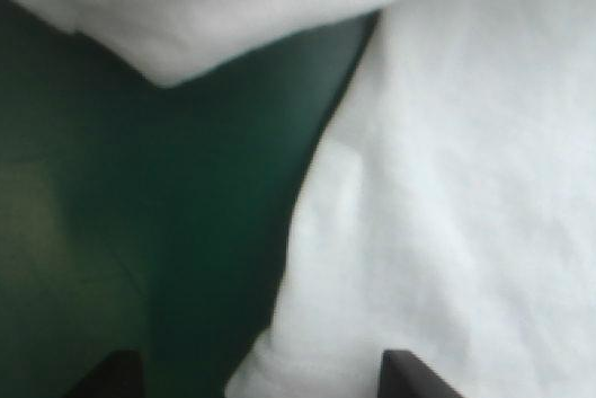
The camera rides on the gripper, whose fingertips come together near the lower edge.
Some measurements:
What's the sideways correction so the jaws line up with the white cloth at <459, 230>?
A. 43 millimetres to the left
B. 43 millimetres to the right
B
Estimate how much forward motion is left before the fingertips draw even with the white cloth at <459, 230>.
17 millimetres.
